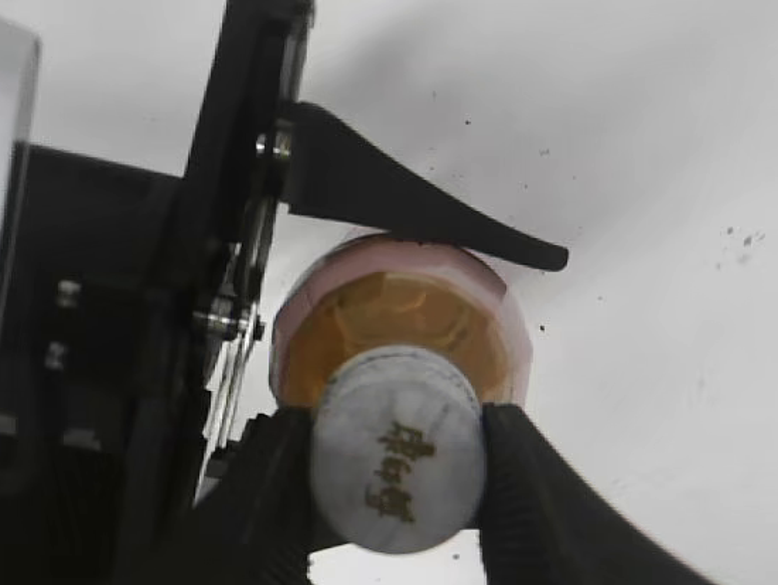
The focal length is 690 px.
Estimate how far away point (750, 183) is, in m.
0.302
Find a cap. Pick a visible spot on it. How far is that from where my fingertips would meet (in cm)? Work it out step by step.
Where the fingertips would meet: at (399, 459), depth ≈ 12.1 cm
Cap: at (399, 468), depth ≈ 9.7 cm
Forward = object depth - fingertip depth = 9.7 - 12.1 = -2.4 cm
Right of the fingertips ≈ 0.0 cm
Down from the fingertips ≈ -0.4 cm
Straight-line distance = √(forward² + right² + down²) = √((-2.4)² + 0.0² + (-0.4)²) = 2.4 cm
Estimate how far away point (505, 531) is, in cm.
9.6
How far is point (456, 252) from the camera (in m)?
0.148
